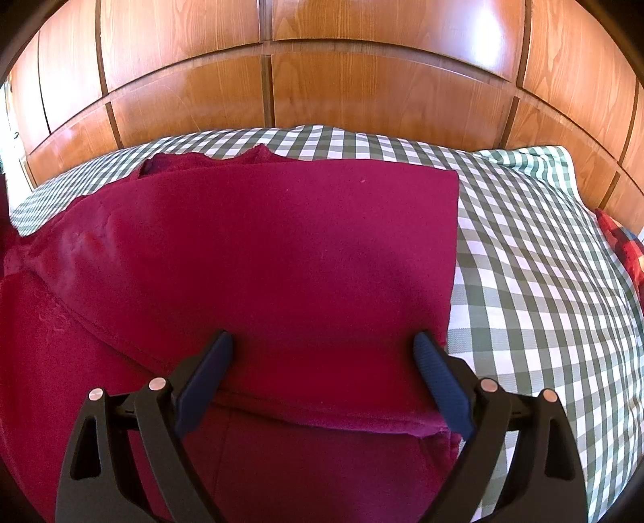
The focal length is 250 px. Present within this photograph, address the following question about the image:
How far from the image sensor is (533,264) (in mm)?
171

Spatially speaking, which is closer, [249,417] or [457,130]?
[249,417]

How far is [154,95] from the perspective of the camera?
1.003 ft

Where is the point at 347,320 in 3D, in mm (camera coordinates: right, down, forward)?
(12, 24, 113)

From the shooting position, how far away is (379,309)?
115mm

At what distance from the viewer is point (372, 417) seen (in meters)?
0.087

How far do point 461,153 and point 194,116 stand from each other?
455 millimetres

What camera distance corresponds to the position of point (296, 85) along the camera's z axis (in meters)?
0.305

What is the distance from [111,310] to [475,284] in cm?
24.4

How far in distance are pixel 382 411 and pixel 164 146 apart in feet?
1.378

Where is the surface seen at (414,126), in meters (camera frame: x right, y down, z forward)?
(0.150, -0.228, 0.329)

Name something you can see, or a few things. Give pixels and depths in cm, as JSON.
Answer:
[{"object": "crimson garment", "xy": [258, 250], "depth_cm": 12.7}, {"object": "checked bedcover", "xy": [523, 282], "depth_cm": 15.6}]

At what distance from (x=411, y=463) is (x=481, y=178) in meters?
0.312

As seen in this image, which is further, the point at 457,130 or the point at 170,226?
the point at 457,130

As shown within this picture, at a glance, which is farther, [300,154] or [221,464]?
[300,154]

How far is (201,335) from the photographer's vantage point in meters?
0.111

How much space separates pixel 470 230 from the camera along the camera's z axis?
18.9cm

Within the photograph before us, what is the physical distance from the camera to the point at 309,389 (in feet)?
0.318
